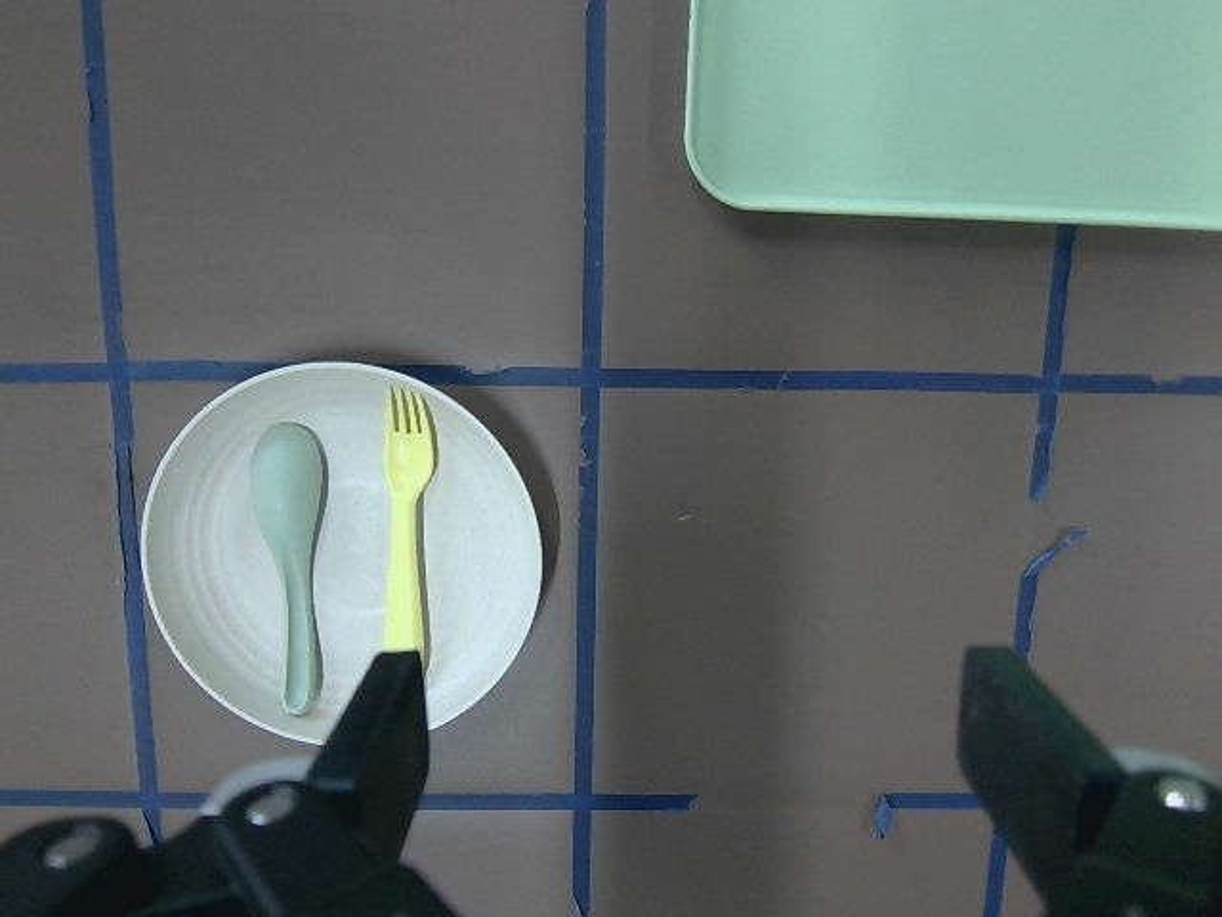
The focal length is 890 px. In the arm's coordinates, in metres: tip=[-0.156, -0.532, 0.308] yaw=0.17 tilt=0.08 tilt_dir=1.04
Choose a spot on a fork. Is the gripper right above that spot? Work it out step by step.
Fork: pixel (409, 421)
Going straight down, the gripper lands at: (632, 441)
Gap right in the picture ≈ -0.113 m
Gap up in the picture ≈ 0.014 m
Picture right, in the arm's axes = (cos(yaw), sin(yaw)) = (cos(0.17), sin(0.17)) = (0.986, 0.169)
Picture up, in the arm's axes = (-sin(yaw), cos(yaw)) = (-0.169, 0.986)
Move = gap right · picture right + gap up · picture up = -0.113 · (0.986, 0.169) + 0.014 · (-0.169, 0.986) = (-0.114, -0.005) m
Target = tip + move = (-0.156, -0.532) + (-0.114, -0.005) = (-0.270, -0.537) m
Length of the move = √((-0.114)² + (-0.005)²) = 0.114 m
Lined up (within 0.02 m)? 0.114 ≥ 0.02, so no
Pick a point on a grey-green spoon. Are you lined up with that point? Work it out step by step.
Grey-green spoon: pixel (287, 467)
Going straight down, the gripper lands at: (632, 441)
Gap right in the picture ≈ -0.176 m
Gap up in the picture ≈ -0.007 m
Picture right, in the arm's axes = (cos(yaw), sin(yaw)) = (cos(0.17), sin(0.17)) = (0.986, 0.169)
Picture up, in the arm's axes = (-sin(yaw), cos(yaw)) = (-0.169, 0.986)
Move = gap right · picture right + gap up · picture up = -0.176 · (0.986, 0.169) + (-0.007) · (-0.169, 0.986) = (-0.172, -0.037) m
Target = tip + move = (-0.156, -0.532) + (-0.172, -0.037) = (-0.328, -0.569) m
Length of the move = √((-0.172)² + (-0.037)²) = 0.176 m
Lined up (within 0.02 m)? 0.176 ≥ 0.02, so no
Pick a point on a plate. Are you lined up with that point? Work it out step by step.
Plate: pixel (210, 572)
Going straight down, the gripper lands at: (632, 441)
Gap right in the picture ≈ -0.222 m
Gap up in the picture ≈ -0.062 m
Picture right, in the arm's axes = (cos(yaw), sin(yaw)) = (cos(0.17), sin(0.17)) = (0.986, 0.169)
Picture up, in the arm's axes = (-sin(yaw), cos(yaw)) = (-0.169, 0.986)
Move = gap right · picture right + gap up · picture up = -0.222 · (0.986, 0.169) + (-0.062) · (-0.169, 0.986) = (-0.208, -0.099) m
Target = tip + move = (-0.156, -0.532) + (-0.208, -0.099) = (-0.364, -0.631) m
Length of the move = √((-0.208)² + (-0.099)²) = 0.230 m
Lined up (within 0.02 m)? 0.230 ≥ 0.02, so no
